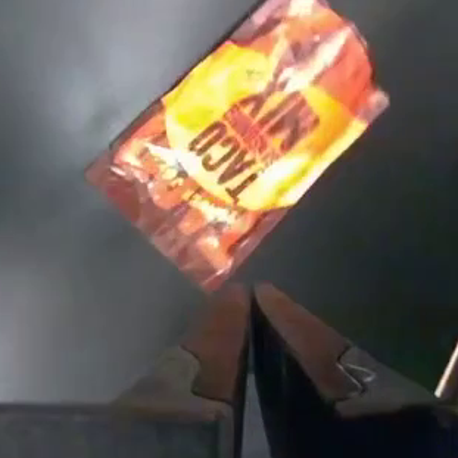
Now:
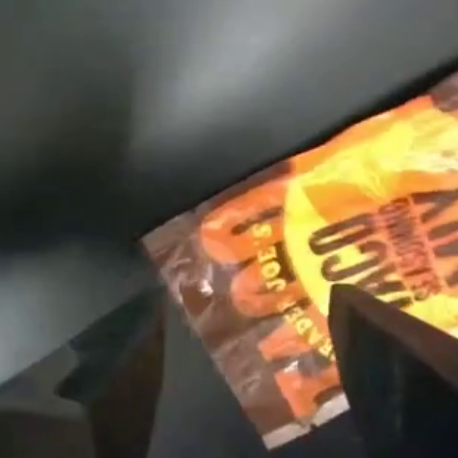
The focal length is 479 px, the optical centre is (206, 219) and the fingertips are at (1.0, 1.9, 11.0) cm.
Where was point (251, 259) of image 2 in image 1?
[156, 171]
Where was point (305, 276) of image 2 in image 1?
[193, 172]
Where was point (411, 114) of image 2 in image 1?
[224, 53]
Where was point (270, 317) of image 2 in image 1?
[181, 205]
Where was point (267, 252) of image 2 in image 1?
[164, 163]
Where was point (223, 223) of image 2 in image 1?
[132, 151]
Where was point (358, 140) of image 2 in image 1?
[197, 78]
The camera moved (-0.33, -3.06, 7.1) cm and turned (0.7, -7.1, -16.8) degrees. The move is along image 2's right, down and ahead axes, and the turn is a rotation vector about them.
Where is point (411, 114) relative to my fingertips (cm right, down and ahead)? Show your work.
In image 1: (224, 53)
Lens distortion: small
With the camera's turn undone = (224, 53) rotated by (-0.7, 7.1, 16.8) degrees = (330, 78)
Parallax in x = 330 - 411 = -81 px
Pixels from centre = 330 - 206 = 124 px
Depth = (focal length * move right - pixels from centre * move ahead) / parallax = (479 * (-0.33) - 124 * 7.1) / (-81) = (-158.07 - 880.4) / (-81) = -1038.47 / (-81) = 12.8 cm
Right of the camera = (x - centre x) * depth / focal length = (411 - 206) * 12.8 / 479 = 5.5 cm
Down from the camera = (y - centre y) * depth / focal length = (114 - 219) * 12.8 / 479 = -2.8 cm
From the fingertips = (right, down, depth) - fingertips = (5.5, -2.8, 12.8) - (1.0, 1.9, 11.0) = (4.5, -4.7, 1.8) cm
Between the fingers? no
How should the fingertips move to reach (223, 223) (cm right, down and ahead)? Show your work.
In image 1: (132, 151)
Lens distortion: small
With the camera's turn undone = (132, 151) rotated by (-0.7, 7.1, 16.8) degrees = (213, 148)
Parallax in y = 148 - 223 = -75 px
Pixels from centre = 148 - 219 = -71 px
Depth = (focal length * move down - pixels from centre * move ahead) / parallax = (479 * (-3.06) - (-71) * 7.1) / (-75) = (-1465.74 - (-504.1)) / (-75) = -961.64 / (-75) = 12.8 cm
Right of the camera = (x - centre x) * depth / focal length = (223 - 206) * 12.8 / 479 = 0.5 cm
Down from the camera = (y - centre y) * depth / focal length = (223 - 219) * 12.8 / 479 = 0.1 cm
From the fingertips = (right, down, depth) - fingertips = (0.5, 0.1, 12.8) - (1.0, 1.9, 11.0) = (-0.5, -1.8, 1.8) cm
Between the fingers? no
